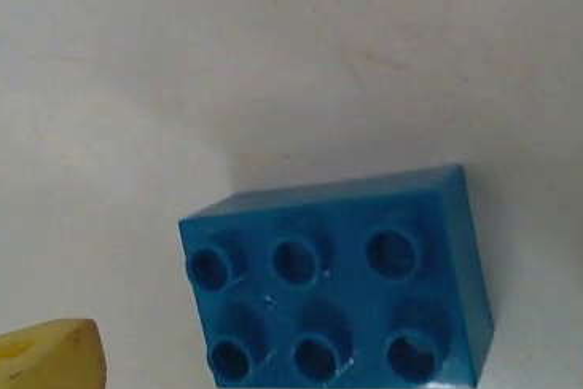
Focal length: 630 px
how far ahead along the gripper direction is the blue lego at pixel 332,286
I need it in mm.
9 mm.
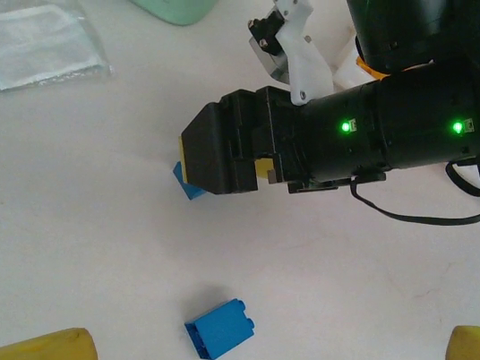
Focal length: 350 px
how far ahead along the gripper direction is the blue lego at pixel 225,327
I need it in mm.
132 mm.
